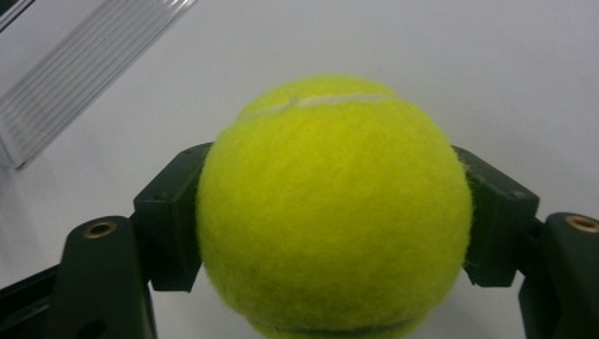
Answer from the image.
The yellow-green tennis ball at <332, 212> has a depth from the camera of 6 centimetres.
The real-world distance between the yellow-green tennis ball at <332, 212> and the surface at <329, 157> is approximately 1 centimetre.
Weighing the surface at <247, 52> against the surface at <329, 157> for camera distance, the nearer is the surface at <329, 157>.
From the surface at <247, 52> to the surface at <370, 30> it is 9 centimetres.
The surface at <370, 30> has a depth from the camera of 20 centimetres.
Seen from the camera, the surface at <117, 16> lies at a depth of 28 centimetres.
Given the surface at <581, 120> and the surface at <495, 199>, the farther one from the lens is the surface at <581, 120>.
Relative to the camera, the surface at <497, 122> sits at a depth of 16 centimetres.
